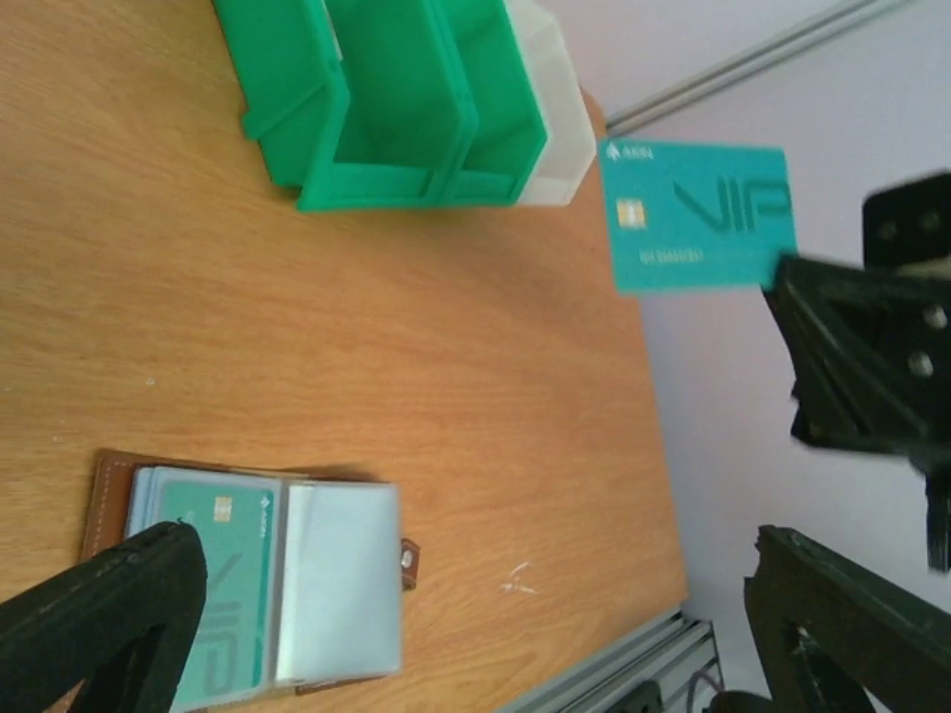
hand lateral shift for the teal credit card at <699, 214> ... 0.076 m to the right
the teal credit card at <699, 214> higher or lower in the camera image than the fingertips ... higher
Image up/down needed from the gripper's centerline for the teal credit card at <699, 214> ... up
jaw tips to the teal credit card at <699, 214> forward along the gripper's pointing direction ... 0.132 m
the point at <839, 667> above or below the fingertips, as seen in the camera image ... below
